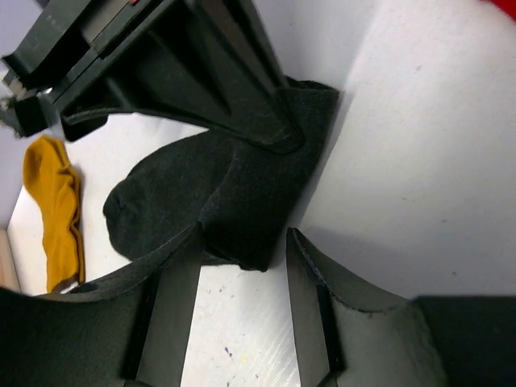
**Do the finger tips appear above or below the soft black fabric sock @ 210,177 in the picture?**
below

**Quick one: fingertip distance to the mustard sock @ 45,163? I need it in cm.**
roughly 40.4 cm

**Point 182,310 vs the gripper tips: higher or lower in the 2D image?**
lower

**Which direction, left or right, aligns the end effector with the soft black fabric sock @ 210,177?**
left

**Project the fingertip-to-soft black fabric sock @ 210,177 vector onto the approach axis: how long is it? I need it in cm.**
roughly 5.7 cm

